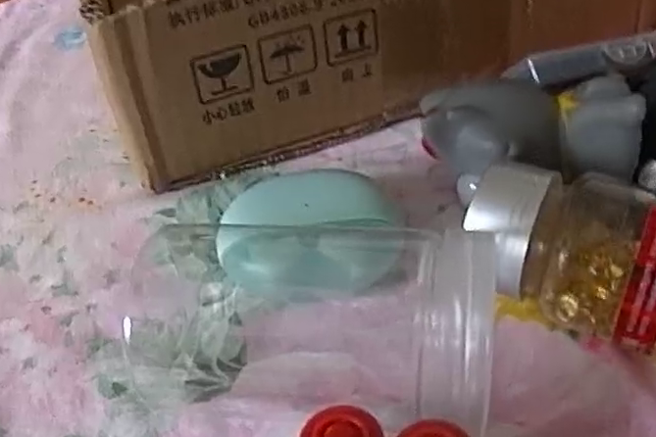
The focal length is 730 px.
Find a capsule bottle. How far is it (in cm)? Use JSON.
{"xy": [642, 274], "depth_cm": 18.2}
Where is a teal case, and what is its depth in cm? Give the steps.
Position in the image: (309, 241)
Edges: (214, 243), (404, 226)
Size in pixels = sqrt((404 - 214)**2 + (243 - 226)**2) = 191 px
Real size ~ 5.9 cm
Depth = focal length * real size / size in pixels = 730 * 5.9 / 191 = 22.5 cm
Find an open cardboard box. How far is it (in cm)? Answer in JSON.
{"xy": [387, 16], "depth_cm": 24.9}
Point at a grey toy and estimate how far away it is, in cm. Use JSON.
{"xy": [533, 125], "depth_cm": 22.3}
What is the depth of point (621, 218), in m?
0.189
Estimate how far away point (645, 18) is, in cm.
29.7
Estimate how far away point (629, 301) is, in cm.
18.7
